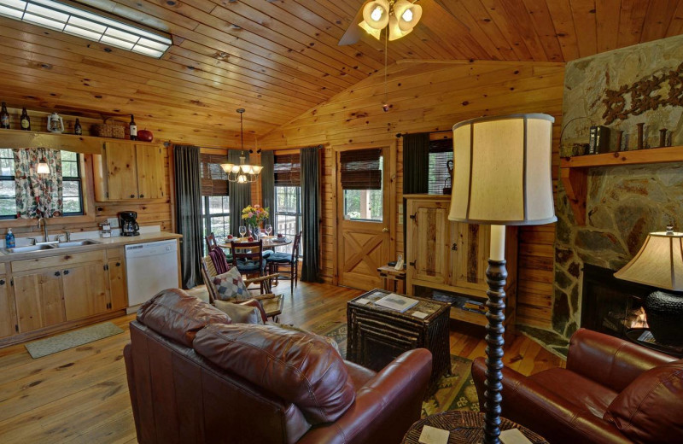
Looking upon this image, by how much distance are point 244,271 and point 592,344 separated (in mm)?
3832

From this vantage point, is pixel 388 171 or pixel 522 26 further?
pixel 388 171

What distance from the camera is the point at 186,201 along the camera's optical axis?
17.8ft

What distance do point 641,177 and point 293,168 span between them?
15.2 ft

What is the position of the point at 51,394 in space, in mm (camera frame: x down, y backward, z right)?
(1338, -2717, -2255)

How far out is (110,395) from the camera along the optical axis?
8.80 feet

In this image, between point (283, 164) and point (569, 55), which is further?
point (283, 164)

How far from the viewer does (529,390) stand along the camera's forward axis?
159 centimetres

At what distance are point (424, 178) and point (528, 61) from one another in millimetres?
1648

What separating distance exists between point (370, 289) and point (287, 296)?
4.07 ft

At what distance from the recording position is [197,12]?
9.62 feet

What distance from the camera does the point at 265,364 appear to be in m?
1.28

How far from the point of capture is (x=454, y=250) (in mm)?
3676

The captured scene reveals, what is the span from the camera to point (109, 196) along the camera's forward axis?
444 cm

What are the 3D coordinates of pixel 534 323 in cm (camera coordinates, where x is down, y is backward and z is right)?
(112, -387, 214)

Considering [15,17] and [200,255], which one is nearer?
[15,17]

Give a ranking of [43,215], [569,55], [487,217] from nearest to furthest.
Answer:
[487,217] < [569,55] < [43,215]

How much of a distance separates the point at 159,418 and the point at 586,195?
3782 millimetres

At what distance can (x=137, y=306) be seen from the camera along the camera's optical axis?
14.7 feet

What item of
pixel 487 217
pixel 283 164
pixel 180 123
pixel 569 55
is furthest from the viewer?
pixel 283 164

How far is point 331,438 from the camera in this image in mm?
1255

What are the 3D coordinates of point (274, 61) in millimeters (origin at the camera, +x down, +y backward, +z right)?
(-1843, -4020, -771)

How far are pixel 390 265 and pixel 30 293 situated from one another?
3.98 meters
